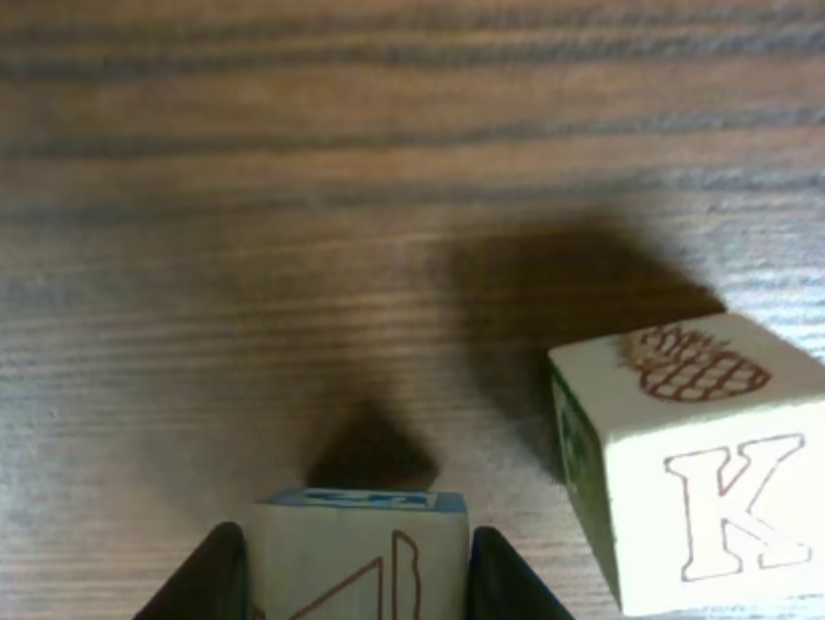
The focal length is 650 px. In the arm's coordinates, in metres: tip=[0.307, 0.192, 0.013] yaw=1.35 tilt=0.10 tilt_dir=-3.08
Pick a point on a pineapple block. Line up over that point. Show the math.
Pineapple block: at (708, 417)
Going straight down, the gripper lands at: (352, 559)
Error right in the image ~ 0.041 m
Error up in the image ~ 0.030 m
Image right, in the arm's axes = (cos(yaw), sin(yaw)) = (cos(1.35), sin(1.35)) = (0.219, 0.976)
Image up, in the arm's axes = (-sin(yaw), cos(yaw)) = (-0.976, 0.219)
Move = error right * image right + error up * image up = 0.041 * (0.219, 0.976) + 0.030 * (-0.976, 0.219) = (-0.020, 0.047) m
Goal = tip + move = (0.307, 0.192) + (-0.020, 0.047) = (0.287, 0.239) m
Length of the move = sqrt((-0.020)**2 + 0.047**2) = 0.051 m
Lined up before the move (within 0.02 m)? 0.051 >= 0.02, so no
